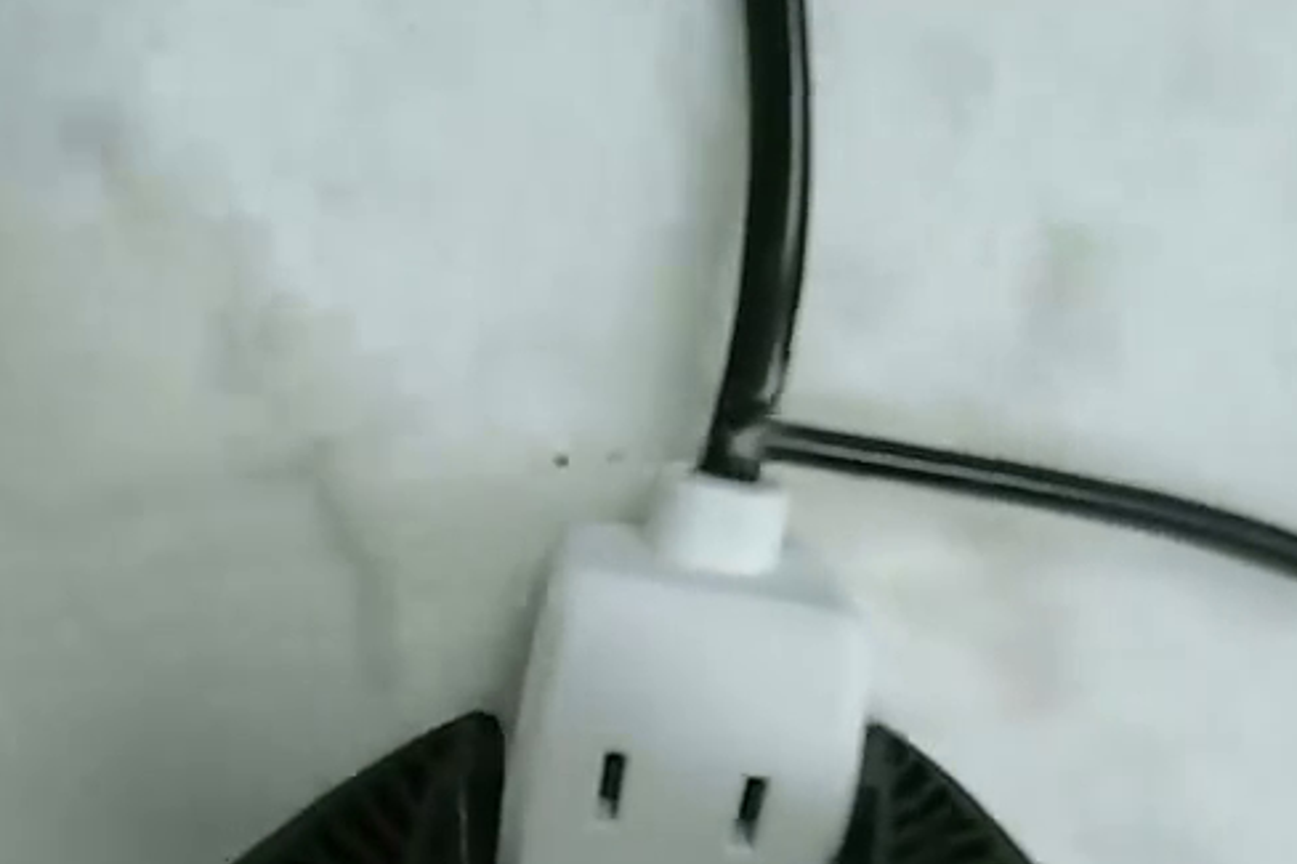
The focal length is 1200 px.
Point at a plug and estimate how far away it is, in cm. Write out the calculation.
Position in the image: (695, 687)
Endpoints: (510, 744), (851, 801)
Apparent size = sqrt((851 - 510)**2 + (801 - 744)**2) = 346 px
Physical size ~ 3.4 cm
Distance from the camera = focal length * physical size / apparent size = 1200 * 3.4 / 346 = 11.8 cm
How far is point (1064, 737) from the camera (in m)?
0.139
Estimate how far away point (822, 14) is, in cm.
11.8
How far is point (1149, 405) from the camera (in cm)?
12.6
